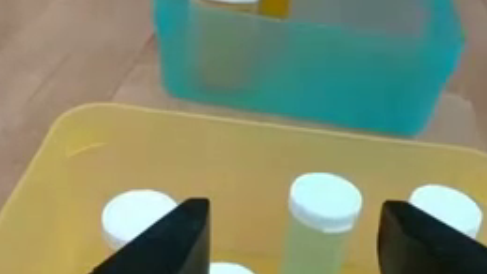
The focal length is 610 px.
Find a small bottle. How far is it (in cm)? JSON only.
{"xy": [324, 197], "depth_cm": 22.6}
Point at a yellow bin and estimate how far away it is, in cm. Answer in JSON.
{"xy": [117, 149], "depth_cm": 26.3}
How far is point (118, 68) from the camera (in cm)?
42.2
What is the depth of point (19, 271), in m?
0.212
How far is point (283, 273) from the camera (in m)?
0.248
